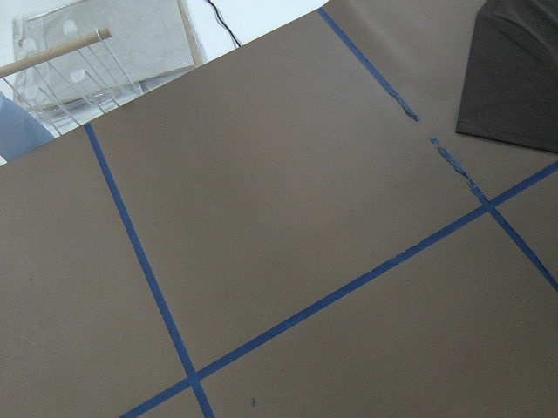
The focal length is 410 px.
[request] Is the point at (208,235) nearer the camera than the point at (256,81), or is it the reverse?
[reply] The point at (208,235), I think.
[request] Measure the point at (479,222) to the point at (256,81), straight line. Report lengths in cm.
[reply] It's about 36.2 centimeters.
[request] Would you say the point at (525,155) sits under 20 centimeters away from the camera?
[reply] no
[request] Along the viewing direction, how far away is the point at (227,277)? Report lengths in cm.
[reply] It's about 49.4 centimeters away.
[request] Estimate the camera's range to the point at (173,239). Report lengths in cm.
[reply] It's 52.0 centimeters away.
